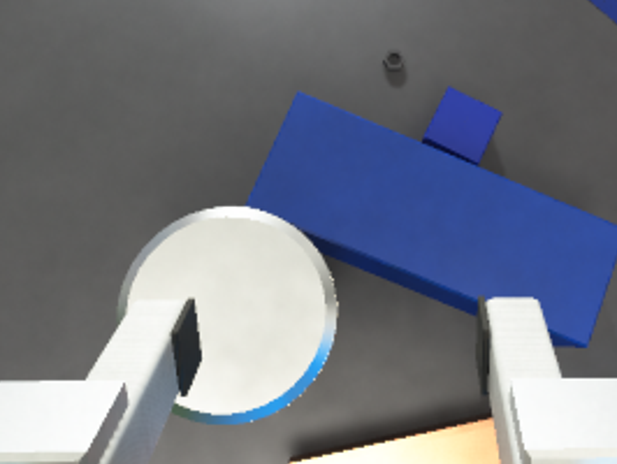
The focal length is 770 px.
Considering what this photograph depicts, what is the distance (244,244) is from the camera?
26.9cm

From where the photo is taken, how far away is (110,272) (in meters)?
0.38

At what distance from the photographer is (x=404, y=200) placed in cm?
32.1

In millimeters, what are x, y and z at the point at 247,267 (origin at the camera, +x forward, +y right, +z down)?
(268, -20, 12)

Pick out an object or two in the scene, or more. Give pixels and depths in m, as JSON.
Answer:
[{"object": "can", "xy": [242, 309], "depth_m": 0.267}, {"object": "block", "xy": [434, 219], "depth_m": 0.320}, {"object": "cube", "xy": [462, 126], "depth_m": 0.357}]

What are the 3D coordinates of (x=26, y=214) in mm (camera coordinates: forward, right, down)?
(384, -131, -9)

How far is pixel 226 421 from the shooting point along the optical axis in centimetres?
26.4

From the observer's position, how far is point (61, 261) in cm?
38.1

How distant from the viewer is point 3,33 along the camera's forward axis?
0.40 meters

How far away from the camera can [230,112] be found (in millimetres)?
389

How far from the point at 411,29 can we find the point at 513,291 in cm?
15.6

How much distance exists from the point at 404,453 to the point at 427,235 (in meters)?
0.11

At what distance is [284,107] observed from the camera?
389 mm
